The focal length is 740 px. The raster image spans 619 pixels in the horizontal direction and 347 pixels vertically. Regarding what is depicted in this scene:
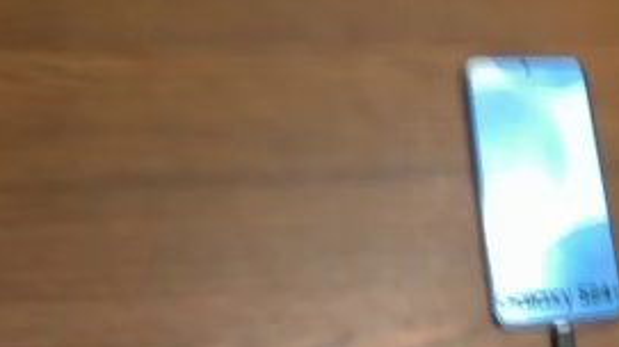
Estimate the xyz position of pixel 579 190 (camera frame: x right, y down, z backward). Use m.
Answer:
(0.154, 0.009, -0.408)

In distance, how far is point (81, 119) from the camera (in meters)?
0.42

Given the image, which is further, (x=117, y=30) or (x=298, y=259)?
(x=117, y=30)

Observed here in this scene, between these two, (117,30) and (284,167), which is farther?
(117,30)

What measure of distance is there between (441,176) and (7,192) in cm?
22.1

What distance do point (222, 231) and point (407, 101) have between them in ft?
0.42

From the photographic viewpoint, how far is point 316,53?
0.44m

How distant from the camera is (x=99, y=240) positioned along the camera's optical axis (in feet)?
1.31

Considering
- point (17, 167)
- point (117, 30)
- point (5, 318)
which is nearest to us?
point (5, 318)

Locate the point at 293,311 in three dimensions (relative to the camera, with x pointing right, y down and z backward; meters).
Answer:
(-0.007, 0.071, -0.388)

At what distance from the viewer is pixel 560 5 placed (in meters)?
0.46

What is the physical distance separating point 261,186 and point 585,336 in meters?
0.20

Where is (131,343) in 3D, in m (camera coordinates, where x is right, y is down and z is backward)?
(-0.084, 0.083, -0.382)

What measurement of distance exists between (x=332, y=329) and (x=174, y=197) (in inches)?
4.21

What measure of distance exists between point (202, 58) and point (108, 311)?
0.479 feet

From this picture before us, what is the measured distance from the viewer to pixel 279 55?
17.30 inches

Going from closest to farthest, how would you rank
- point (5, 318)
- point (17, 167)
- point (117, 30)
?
point (5, 318)
point (17, 167)
point (117, 30)

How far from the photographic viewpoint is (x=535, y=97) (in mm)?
427

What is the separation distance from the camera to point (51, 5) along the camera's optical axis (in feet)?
1.46

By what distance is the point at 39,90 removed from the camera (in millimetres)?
428

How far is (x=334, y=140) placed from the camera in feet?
1.38

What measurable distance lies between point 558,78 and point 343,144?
0.14 metres
